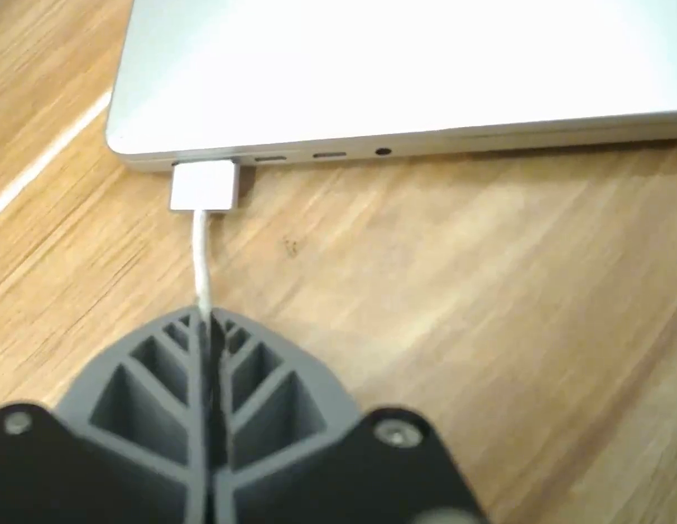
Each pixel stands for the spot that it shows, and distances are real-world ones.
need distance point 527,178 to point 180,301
0.090 m

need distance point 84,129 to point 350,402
0.124 m

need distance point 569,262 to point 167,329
0.088 m

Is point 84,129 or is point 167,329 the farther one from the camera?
point 84,129

